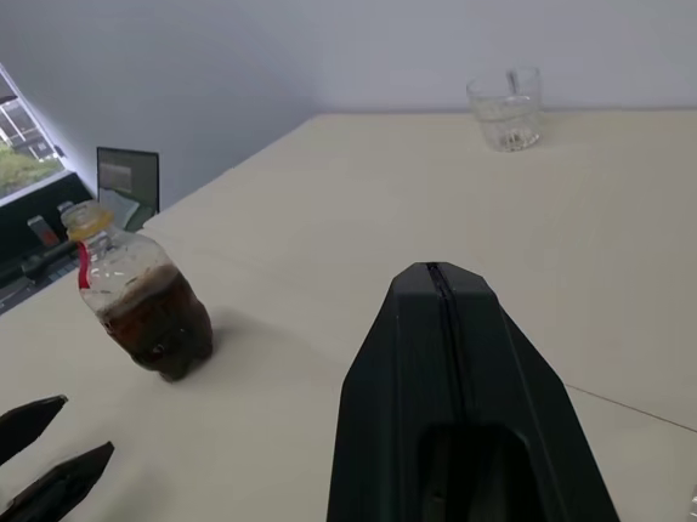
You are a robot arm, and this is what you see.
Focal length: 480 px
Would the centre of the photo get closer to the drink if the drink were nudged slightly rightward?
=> Yes.
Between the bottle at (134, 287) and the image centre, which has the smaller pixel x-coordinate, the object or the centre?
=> The object.
